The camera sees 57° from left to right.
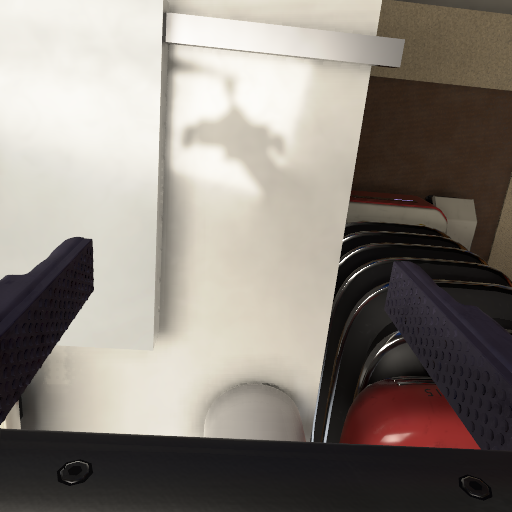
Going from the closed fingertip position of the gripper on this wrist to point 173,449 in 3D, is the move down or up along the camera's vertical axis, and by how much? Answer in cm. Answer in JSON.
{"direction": "down", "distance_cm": 2.1}

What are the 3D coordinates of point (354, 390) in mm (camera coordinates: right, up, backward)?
(164, -224, -791)

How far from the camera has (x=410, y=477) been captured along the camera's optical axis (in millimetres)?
72

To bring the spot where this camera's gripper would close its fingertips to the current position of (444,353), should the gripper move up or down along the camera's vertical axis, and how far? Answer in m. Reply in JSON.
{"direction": "down", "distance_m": 0.024}

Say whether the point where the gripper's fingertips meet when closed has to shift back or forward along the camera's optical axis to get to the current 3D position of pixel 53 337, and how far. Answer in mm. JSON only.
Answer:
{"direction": "back", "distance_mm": 51}

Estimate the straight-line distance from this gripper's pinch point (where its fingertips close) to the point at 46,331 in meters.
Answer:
0.085

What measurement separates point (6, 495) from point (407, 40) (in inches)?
50.81

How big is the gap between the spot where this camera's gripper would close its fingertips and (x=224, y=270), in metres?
0.276

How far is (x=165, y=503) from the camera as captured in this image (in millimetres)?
63

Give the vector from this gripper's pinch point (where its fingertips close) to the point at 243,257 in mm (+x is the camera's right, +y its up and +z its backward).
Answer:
(-8, 7, -271)

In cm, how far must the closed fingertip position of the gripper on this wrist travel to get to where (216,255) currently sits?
27.1

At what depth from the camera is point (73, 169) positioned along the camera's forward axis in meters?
0.402

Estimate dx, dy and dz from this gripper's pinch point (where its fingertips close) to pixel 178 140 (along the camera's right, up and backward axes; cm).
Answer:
(-6.6, 11.5, -23.0)

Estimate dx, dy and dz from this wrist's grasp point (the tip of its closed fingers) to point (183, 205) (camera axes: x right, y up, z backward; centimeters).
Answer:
(-6.5, 5.7, -25.0)

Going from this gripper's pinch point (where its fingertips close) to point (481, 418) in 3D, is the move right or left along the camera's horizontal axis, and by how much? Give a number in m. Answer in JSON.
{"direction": "right", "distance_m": 0.067}

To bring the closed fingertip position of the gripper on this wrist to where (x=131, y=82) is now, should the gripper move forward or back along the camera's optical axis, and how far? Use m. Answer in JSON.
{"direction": "forward", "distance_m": 0.174}

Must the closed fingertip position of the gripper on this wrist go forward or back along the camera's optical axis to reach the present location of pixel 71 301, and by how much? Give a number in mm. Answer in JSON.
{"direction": "back", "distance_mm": 32}

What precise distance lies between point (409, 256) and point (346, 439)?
40.6 cm

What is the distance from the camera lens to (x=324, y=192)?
46.1cm

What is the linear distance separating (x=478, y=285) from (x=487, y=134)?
0.648 meters
